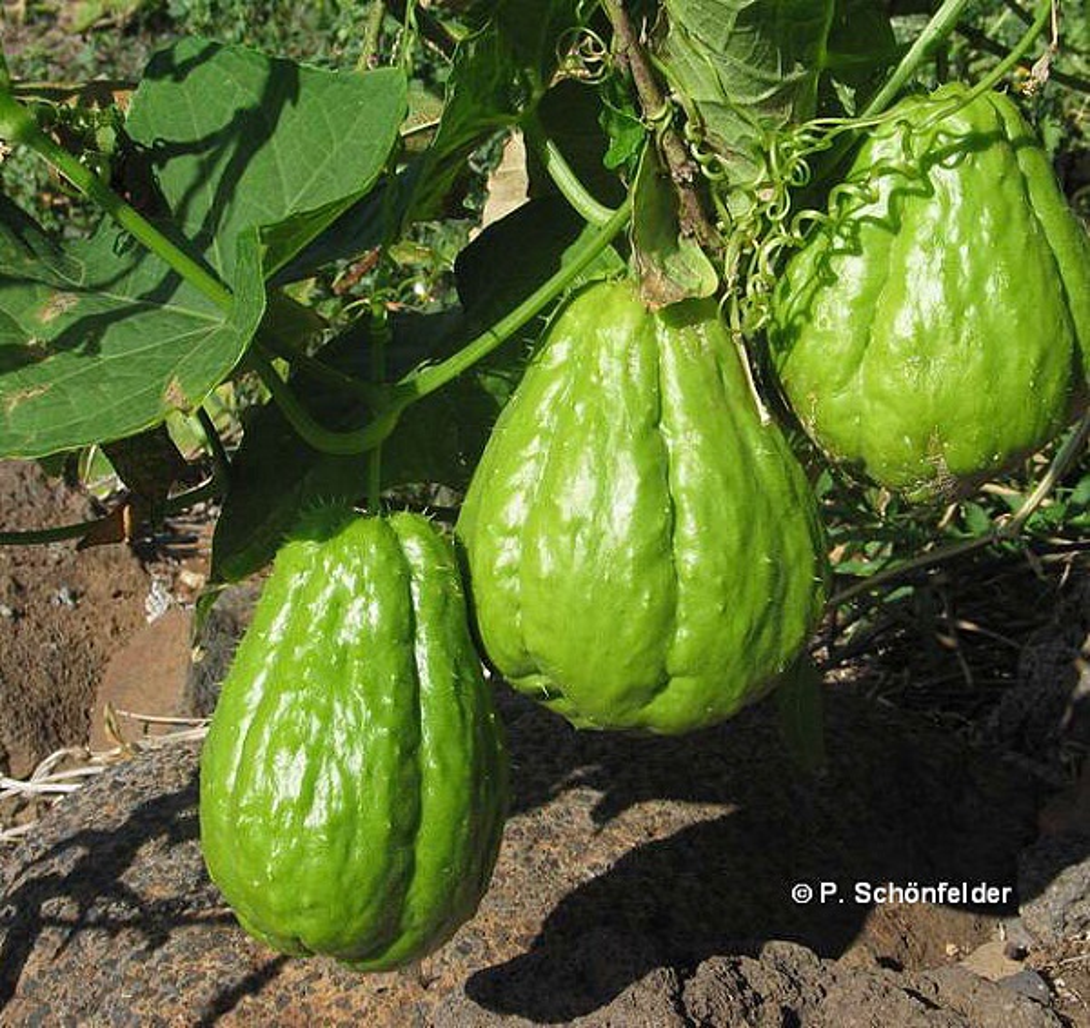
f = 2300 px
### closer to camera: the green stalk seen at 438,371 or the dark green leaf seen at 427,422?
The green stalk

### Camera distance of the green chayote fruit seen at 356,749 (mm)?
670 mm

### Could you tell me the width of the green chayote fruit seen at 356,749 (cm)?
8.8 cm

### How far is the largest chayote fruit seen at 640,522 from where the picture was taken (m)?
0.646 m

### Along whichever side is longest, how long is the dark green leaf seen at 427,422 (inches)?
6.9 in

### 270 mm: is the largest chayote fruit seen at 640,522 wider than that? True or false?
False

